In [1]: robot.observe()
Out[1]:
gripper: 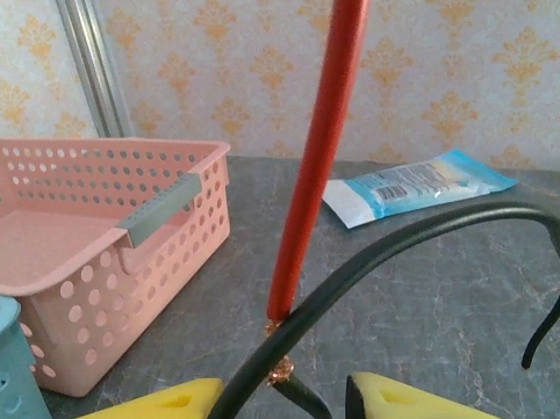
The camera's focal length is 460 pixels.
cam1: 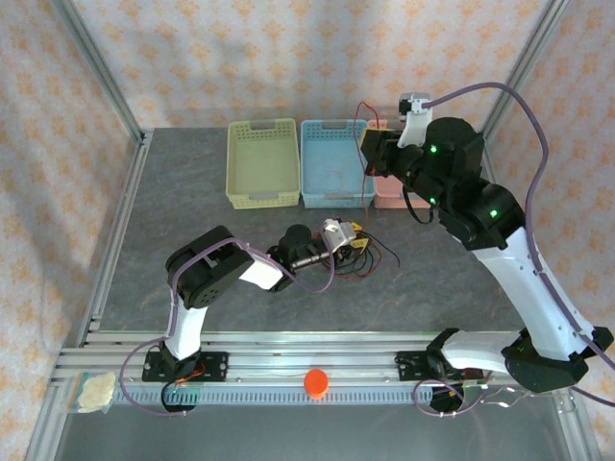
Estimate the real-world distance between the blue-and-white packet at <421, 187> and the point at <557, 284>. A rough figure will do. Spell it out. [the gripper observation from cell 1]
One hundred fifty-one millimetres
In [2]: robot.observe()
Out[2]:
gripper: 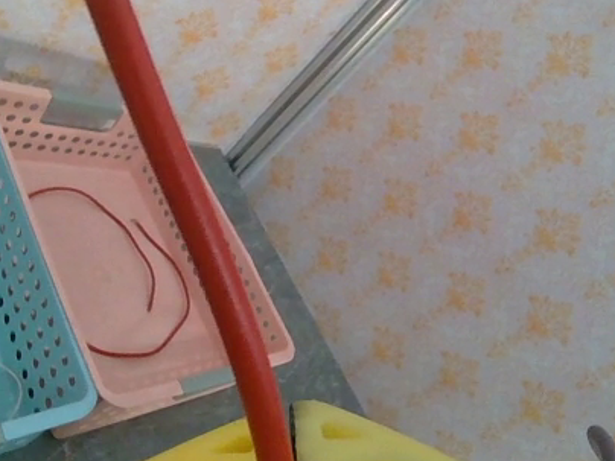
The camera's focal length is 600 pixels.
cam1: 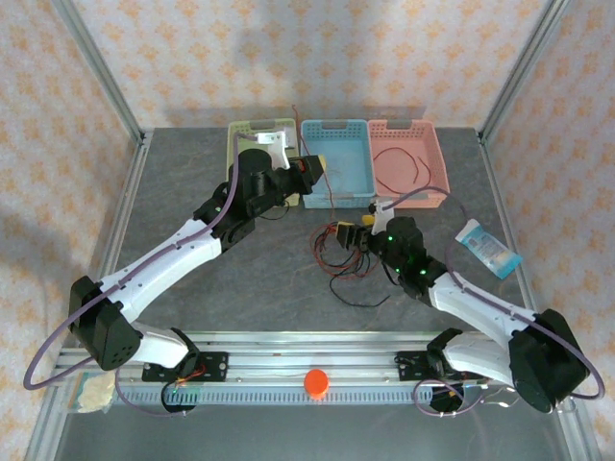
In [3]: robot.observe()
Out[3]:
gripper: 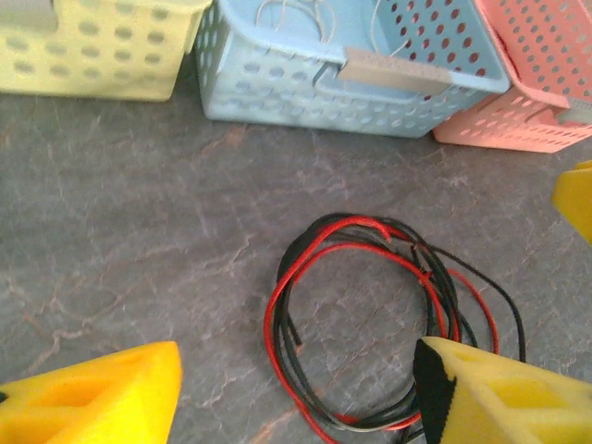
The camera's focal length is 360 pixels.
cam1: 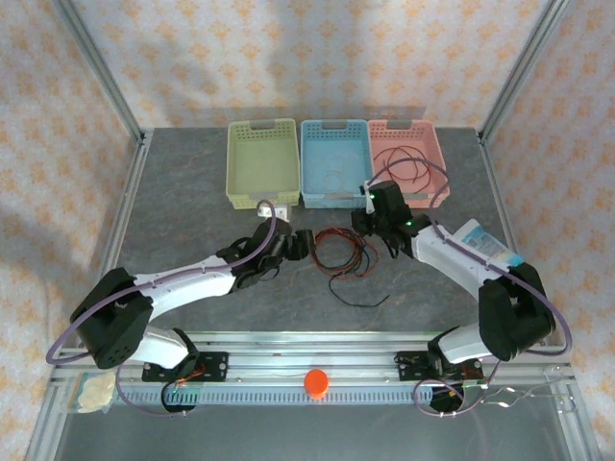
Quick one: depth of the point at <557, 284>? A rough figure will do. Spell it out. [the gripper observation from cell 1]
Two hundred ninety-eight millimetres
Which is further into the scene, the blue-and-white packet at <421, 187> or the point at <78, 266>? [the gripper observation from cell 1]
The blue-and-white packet at <421, 187>
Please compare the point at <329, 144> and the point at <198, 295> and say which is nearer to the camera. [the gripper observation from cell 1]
The point at <329, 144>
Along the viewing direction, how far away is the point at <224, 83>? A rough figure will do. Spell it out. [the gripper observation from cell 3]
Two hundred five millimetres
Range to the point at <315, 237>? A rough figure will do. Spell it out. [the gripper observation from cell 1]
Three hundred eighty-six millimetres
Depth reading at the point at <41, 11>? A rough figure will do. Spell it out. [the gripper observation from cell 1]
Five hundred ninety-four millimetres
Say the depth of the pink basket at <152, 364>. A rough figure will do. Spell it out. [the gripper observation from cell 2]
Five hundred twenty-eight millimetres
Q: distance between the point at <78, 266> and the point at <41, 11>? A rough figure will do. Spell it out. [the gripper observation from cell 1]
Five hundred fourteen millimetres
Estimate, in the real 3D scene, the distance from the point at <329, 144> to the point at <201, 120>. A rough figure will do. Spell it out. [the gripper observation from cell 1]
Six hundred eighteen millimetres
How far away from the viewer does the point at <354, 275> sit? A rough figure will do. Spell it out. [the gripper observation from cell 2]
Seven hundred eighty-eight millimetres
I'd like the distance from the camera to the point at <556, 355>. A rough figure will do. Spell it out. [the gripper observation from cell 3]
Two hundred ninety-five millimetres
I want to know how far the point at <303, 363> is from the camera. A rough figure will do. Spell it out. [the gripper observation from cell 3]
Two hundred six millimetres
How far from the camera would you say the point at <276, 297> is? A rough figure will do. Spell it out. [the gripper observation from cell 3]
One hundred eighty-nine millimetres
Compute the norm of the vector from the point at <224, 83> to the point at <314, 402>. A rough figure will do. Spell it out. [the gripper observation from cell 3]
One hundred eighty-one millimetres
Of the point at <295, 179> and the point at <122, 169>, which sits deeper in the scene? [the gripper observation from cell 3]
The point at <295, 179>
